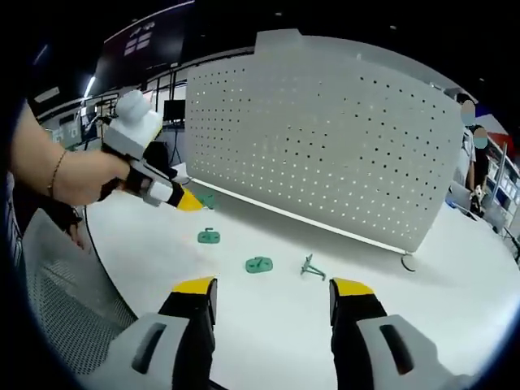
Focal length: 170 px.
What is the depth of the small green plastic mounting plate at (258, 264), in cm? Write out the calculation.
Actual size: about 4.4 cm
Edges: (245, 264), (272, 264)
Size in the image = 272 - 245 = 27 px
Depth = focal length * actual size / size in the image = 170 * 4.4 / 27 = 27.7 cm
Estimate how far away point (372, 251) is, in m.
0.321
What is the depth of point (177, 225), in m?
0.336
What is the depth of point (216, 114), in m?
0.395
